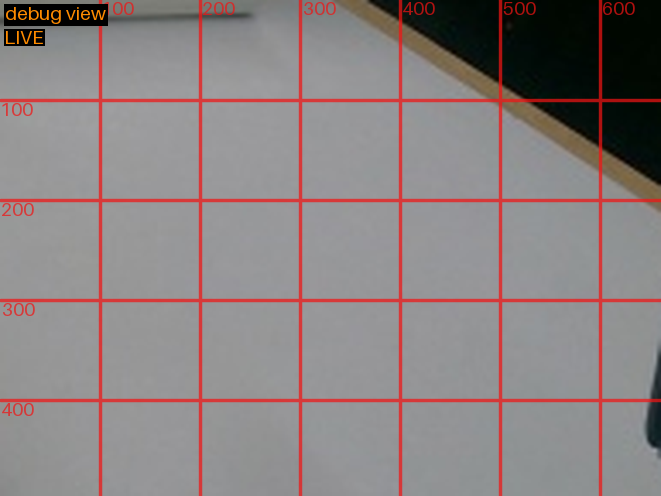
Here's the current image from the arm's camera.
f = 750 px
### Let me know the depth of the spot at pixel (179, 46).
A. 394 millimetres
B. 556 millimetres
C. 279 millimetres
A. 394 millimetres

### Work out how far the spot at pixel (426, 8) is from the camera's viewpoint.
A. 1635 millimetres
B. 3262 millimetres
A. 1635 millimetres

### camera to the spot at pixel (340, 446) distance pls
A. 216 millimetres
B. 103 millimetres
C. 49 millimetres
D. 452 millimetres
A. 216 millimetres

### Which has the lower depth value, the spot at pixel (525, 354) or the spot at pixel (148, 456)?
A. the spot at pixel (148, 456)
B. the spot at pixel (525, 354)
A. the spot at pixel (148, 456)

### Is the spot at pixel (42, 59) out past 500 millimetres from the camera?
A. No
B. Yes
A. No

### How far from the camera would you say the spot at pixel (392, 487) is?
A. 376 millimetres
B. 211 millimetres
B. 211 millimetres

